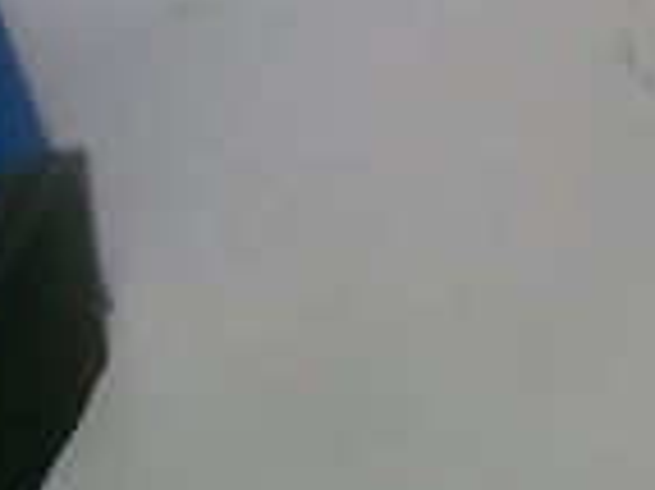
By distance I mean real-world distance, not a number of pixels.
As the crow flies, the spot at pixel (x=11, y=70) to the spot at pixel (x=464, y=469) is 19 centimetres.
Looking through the camera, the spot at pixel (x=464, y=469) is about 33 centimetres away.
The spot at pixel (x=11, y=70) is at a depth of 30 centimetres.
